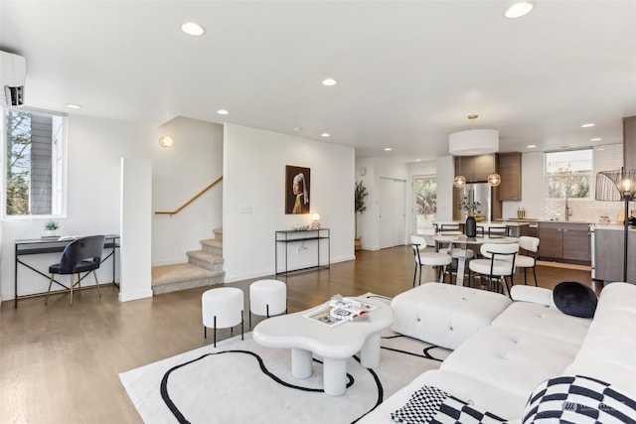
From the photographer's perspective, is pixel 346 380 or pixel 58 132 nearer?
pixel 346 380

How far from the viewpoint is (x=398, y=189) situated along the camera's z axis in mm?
10352

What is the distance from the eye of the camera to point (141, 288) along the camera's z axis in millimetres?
4512

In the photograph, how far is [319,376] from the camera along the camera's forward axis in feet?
8.00

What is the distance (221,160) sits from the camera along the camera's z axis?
21.4 feet

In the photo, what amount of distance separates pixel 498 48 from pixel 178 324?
4.06 meters

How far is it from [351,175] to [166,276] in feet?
14.8

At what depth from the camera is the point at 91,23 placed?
2367mm

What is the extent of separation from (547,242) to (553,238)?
0.15 metres

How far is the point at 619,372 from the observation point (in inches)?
47.6

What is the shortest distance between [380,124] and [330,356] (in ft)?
14.0

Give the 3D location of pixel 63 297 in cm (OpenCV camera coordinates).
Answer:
(-352, 118, 449)

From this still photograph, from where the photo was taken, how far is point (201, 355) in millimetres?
2762

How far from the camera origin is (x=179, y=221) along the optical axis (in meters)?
5.96

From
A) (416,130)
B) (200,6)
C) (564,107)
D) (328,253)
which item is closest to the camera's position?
(200,6)

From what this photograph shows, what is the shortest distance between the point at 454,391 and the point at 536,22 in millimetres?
2537

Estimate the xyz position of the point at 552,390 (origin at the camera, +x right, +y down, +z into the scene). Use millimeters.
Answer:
(730, 558, 1016)

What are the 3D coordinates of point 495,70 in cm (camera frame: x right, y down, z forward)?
(175, -139, 320)

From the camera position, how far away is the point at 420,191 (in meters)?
10.6

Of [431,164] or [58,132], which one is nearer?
[58,132]

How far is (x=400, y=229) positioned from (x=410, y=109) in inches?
250

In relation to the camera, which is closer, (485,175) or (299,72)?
(299,72)

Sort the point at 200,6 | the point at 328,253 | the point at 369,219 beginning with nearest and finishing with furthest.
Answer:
1. the point at 200,6
2. the point at 328,253
3. the point at 369,219
